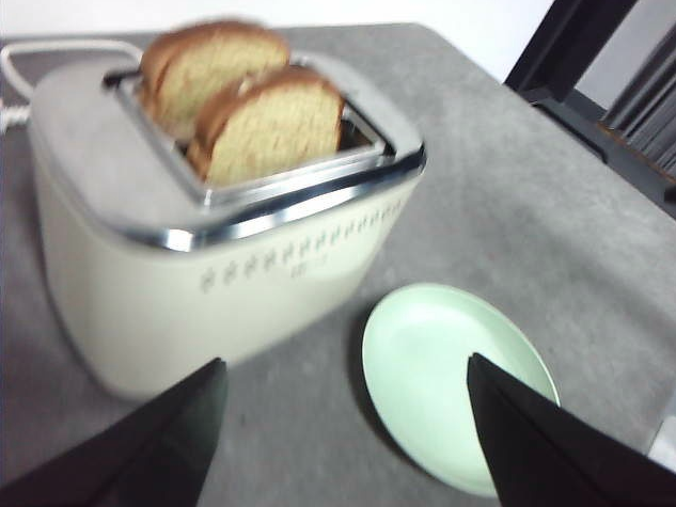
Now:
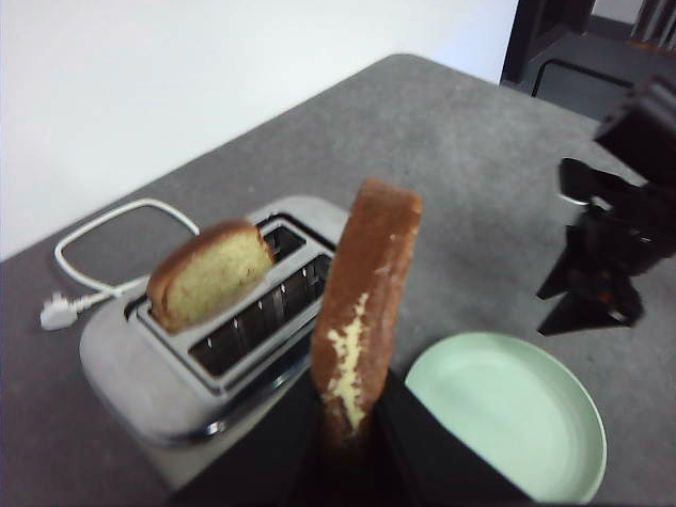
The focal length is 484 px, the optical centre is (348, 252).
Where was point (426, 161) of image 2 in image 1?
[429, 125]
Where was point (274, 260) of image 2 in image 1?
hidden
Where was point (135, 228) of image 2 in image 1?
hidden
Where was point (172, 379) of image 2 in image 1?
[148, 167]
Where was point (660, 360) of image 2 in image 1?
[612, 370]
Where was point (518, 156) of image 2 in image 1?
[515, 153]
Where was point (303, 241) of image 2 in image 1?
hidden
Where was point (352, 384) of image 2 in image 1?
moved
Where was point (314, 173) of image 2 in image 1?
hidden
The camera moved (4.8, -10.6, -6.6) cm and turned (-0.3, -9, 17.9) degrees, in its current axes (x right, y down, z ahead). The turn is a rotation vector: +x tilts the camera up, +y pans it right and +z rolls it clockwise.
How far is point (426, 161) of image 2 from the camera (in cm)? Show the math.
Same point in image 1: (429, 125)
Lens distortion: small
Corrected for the turn = (429, 125) rotated by (0.3, 9, -17.9) degrees = (463, 87)
Parallax in y = 87 - 161 = -74 px
Pixels from centre = 87 - 252 = -165 px
Depth = (focal length * move down - pixels from centre * move ahead) / parallax = (484 * (-10.6) - (-165) * (-6.6)) / (-74) = (-5130.4 - 1089) / (-74) = -6219.4 / (-74) = 84.0 cm
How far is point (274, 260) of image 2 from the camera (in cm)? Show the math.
Same point in image 1: hidden, so can't triangulate
Estimated depth ~ 44.9 cm
